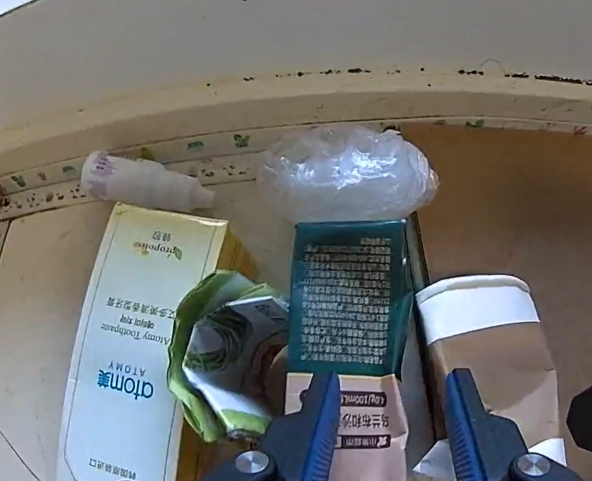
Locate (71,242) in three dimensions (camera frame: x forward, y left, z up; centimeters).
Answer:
(21.9, 12.6, 0.1)

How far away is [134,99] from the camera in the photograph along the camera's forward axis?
20.5 centimetres

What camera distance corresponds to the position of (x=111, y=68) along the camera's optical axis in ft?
0.61

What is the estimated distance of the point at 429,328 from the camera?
0.14m

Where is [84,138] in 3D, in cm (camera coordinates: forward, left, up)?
(21.0, 11.5, 5.5)

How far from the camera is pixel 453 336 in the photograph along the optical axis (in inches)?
5.38

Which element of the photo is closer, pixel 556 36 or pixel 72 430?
pixel 72 430

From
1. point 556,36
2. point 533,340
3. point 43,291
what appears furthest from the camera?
point 43,291

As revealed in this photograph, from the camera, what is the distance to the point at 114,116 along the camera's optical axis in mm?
204

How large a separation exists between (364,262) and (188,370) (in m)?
0.07

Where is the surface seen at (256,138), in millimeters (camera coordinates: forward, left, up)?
(222, 21, 52)

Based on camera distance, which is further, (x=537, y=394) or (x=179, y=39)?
(x=179, y=39)

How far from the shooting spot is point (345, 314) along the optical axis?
0.14 m

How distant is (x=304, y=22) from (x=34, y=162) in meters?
0.17

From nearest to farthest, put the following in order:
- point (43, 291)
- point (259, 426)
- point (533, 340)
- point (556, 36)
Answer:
1. point (259, 426)
2. point (533, 340)
3. point (556, 36)
4. point (43, 291)

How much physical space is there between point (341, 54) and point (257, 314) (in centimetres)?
12.7

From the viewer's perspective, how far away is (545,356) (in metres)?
0.14

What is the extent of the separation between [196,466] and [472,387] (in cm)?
10.2

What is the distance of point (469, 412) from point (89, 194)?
223mm

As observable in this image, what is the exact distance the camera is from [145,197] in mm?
207

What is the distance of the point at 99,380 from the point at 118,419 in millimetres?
16

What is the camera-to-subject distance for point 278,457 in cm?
8.4

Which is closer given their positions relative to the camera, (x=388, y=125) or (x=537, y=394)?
(x=537, y=394)
